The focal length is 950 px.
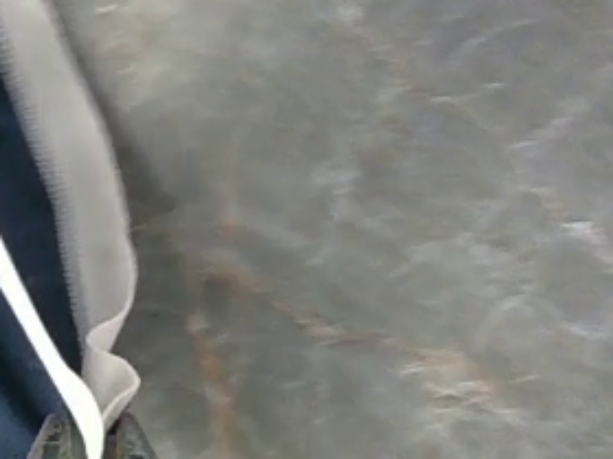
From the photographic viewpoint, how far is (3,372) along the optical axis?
7.34 inches

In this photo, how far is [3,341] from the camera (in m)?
0.188

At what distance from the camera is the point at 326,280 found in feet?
0.720

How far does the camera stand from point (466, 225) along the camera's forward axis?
21.9cm

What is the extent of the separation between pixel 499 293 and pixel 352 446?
47 mm

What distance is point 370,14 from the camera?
22.0 cm

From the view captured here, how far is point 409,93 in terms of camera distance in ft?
0.720

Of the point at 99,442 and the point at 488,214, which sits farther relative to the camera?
the point at 488,214

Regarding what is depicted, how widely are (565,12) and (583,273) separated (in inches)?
2.16

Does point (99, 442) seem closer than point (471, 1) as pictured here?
Yes

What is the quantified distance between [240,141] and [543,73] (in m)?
0.065

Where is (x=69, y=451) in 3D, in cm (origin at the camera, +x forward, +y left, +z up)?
(11.7, 3.0, -2.8)

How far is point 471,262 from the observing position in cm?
21.9

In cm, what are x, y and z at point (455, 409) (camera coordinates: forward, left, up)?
(21.8, -3.2, -4.0)

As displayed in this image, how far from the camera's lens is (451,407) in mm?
218

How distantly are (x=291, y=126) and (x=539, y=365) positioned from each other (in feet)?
0.247

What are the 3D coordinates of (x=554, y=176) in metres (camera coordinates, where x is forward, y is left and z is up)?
(0.219, -0.051, 0.010)

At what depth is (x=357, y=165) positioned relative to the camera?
0.220m

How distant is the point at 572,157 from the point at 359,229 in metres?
0.046

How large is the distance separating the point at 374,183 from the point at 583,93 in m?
0.046
